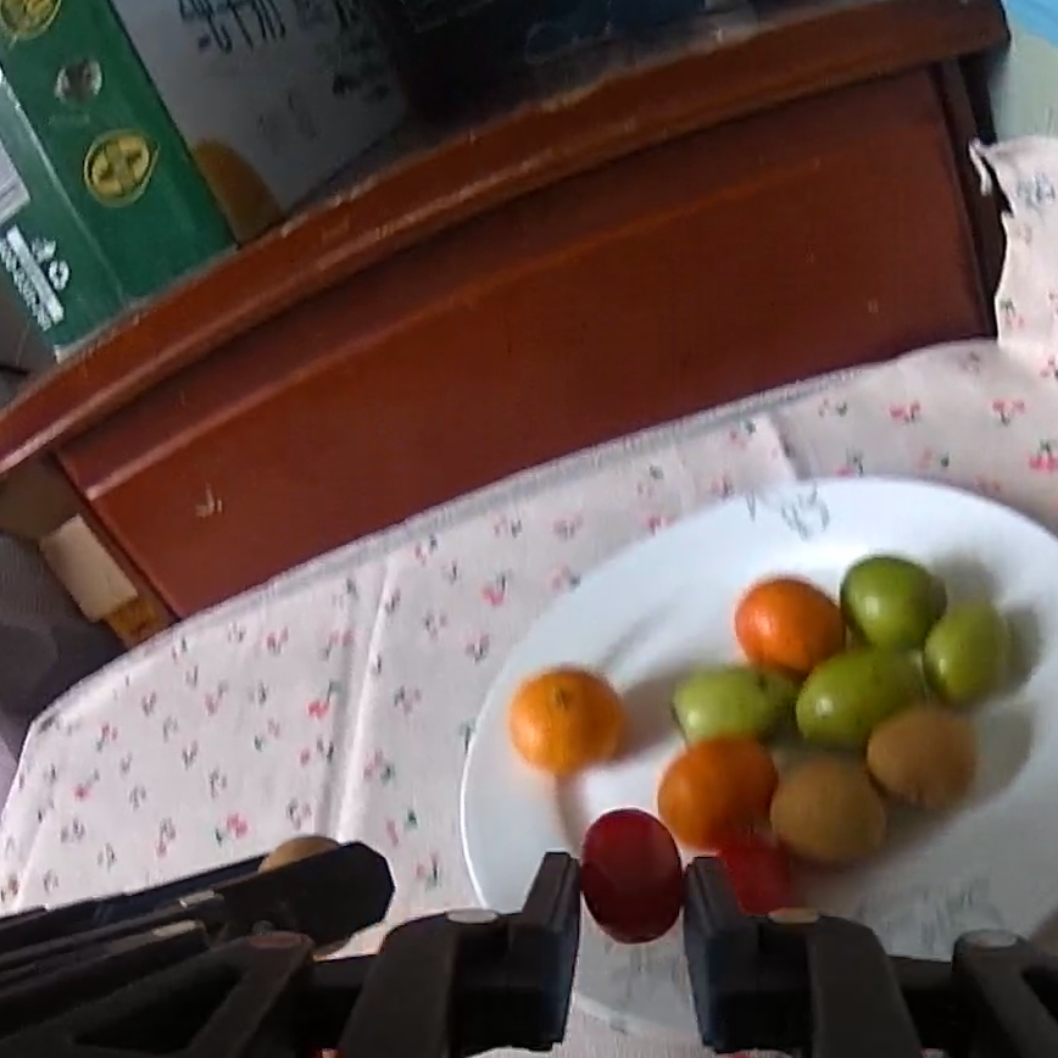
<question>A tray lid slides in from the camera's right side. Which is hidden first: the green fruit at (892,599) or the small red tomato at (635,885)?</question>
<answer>the green fruit</answer>
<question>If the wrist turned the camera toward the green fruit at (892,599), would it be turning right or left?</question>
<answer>right</answer>
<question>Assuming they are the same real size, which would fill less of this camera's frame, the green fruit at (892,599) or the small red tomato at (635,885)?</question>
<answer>the green fruit</answer>
